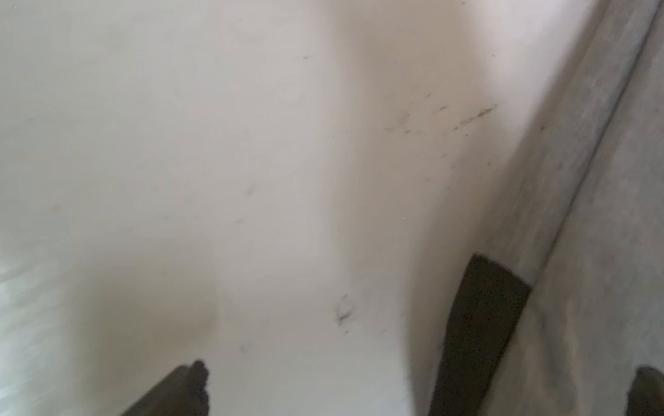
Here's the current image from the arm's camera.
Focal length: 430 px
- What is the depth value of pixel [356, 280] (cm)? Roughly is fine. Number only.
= 13
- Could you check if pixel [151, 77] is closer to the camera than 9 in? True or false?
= True.
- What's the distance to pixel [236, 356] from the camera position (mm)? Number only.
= 126
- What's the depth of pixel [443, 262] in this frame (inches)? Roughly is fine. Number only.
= 6
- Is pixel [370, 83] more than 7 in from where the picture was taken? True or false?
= False.
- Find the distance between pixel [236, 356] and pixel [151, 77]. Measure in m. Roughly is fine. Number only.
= 0.07
